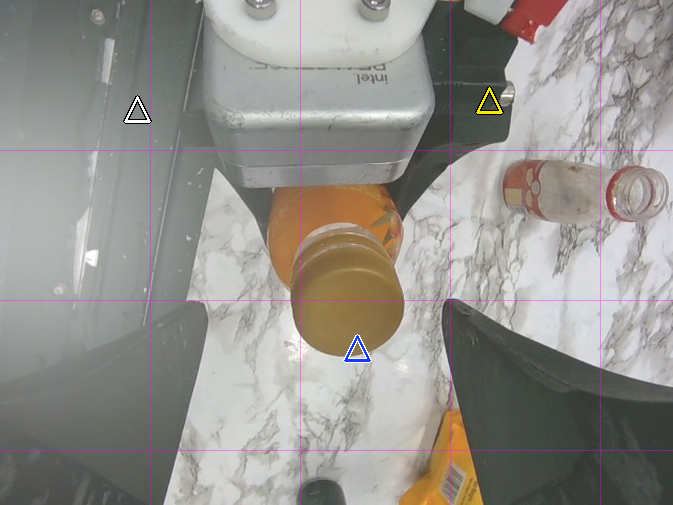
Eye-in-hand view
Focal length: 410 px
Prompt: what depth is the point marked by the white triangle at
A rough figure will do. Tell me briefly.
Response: 0.36m, roughly.

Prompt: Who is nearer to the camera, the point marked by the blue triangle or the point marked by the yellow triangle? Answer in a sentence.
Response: Pretty sure it's the point marked by the yellow triangle.

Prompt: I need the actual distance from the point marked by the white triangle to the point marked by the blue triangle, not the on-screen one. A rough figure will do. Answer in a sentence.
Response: They're about 0.32m apart.

